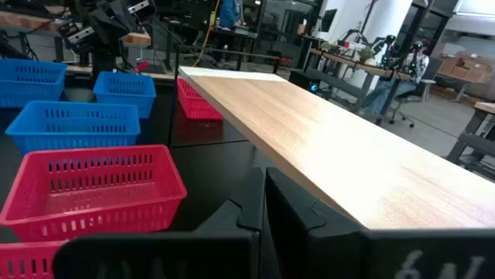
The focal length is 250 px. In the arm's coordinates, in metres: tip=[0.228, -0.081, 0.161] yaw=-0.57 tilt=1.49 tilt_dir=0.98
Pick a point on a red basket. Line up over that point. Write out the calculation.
Red basket: pixel (91, 190)
Going straight down, the gripper lands at: (253, 236)
Error right in the picture ~ -0.178 m
Error up in the picture ~ 0.174 m
Picture right, in the arm's axes = (cos(yaw), sin(yaw)) = (cos(-0.57), sin(-0.57)) = (0.842, -0.540)
Picture up, in the arm's axes = (-sin(yaw), cos(yaw)) = (0.540, 0.842)
Move = error right * picture right + error up * picture up = -0.178 * (0.842, -0.540) + 0.174 * (0.540, 0.842) = (-0.056, 0.243) m
Target = tip + move = (0.228, -0.081) + (-0.056, 0.243) = (0.172, 0.162) m
Length of the move = sqrt((-0.056)**2 + 0.243**2) = 0.249 m
Lined up already (within 0.02 m)? 0.249 >= 0.02, so no
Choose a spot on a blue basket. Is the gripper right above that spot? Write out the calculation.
Blue basket: pixel (54, 125)
Going straight down, the gripper lands at: (253, 236)
Error right in the picture ~ -0.296 m
Error up in the picture ~ 0.284 m
Picture right, in the arm's axes = (cos(yaw), sin(yaw)) = (cos(-0.57), sin(-0.57)) = (0.842, -0.540)
Picture up, in the arm's axes = (-sin(yaw), cos(yaw)) = (0.540, 0.842)
Move = error right * picture right + error up * picture up = -0.296 * (0.842, -0.540) + 0.284 * (0.540, 0.842) = (-0.096, 0.399) m
Target = tip + move = (0.228, -0.081) + (-0.096, 0.399) = (0.132, 0.318) m
Length of the move = sqrt((-0.096)**2 + 0.399**2) = 0.410 m
Lined up (within 0.02 m)? 0.410 >= 0.02, so no
